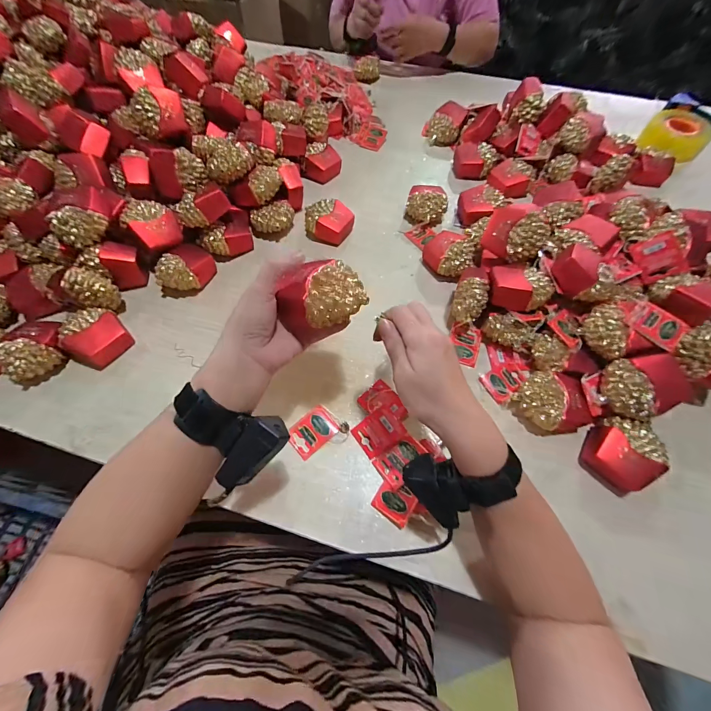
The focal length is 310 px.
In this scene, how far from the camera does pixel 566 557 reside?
0.896ft

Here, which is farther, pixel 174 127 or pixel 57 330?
pixel 174 127

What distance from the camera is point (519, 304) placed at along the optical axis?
0.423 m

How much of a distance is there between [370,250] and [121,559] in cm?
50.9

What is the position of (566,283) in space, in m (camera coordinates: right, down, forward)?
(0.282, -0.096, 0.418)

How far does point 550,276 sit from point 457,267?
0.129m

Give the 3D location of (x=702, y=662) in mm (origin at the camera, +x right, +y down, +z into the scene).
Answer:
(730, 646, 658)

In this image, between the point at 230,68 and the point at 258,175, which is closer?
the point at 258,175

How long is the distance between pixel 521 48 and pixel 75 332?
2.445 m

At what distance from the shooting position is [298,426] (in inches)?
15.97

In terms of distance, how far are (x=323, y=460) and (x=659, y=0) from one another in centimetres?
240.8

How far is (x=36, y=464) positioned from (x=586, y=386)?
4.868ft

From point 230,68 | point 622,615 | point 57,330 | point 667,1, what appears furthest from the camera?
point 667,1

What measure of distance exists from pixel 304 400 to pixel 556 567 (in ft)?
0.997

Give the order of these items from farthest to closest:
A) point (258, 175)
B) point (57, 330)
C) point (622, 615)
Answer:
point (258, 175)
point (57, 330)
point (622, 615)

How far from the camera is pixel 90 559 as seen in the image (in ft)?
0.757

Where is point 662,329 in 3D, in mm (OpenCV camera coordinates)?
(369, -32, 376)

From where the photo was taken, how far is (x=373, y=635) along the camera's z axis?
1.372 ft

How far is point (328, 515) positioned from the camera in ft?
1.219

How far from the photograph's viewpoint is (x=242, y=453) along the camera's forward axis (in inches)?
10.90

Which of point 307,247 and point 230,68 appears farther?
point 230,68

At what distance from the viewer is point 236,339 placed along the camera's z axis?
0.893 ft

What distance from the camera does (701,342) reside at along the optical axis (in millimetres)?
391
